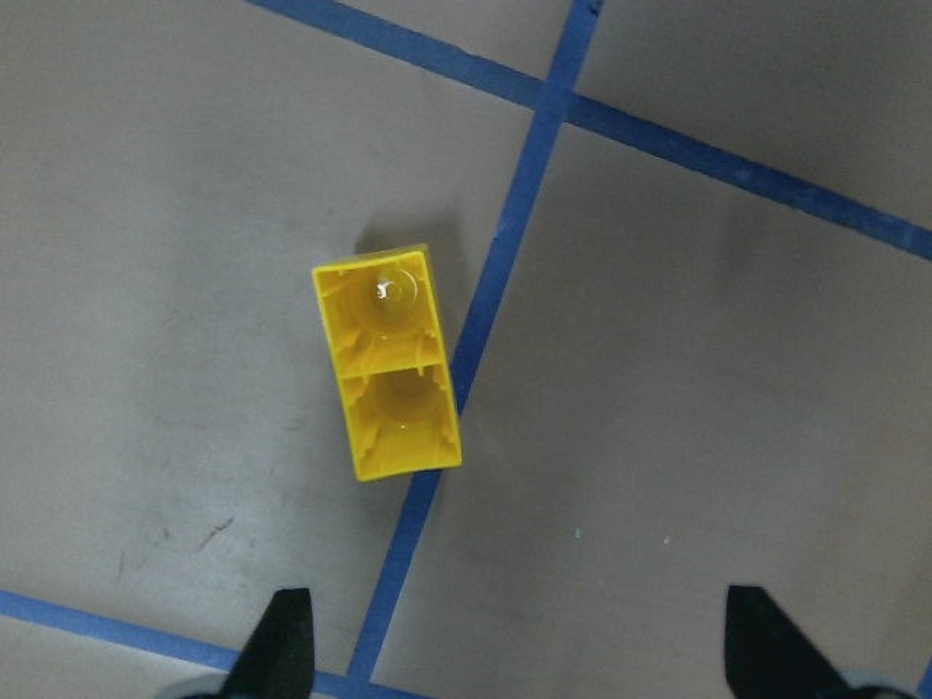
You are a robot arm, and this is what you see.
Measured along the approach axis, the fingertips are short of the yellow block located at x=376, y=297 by 77mm.
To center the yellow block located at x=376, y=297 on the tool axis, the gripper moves 45mm left and 68mm up.
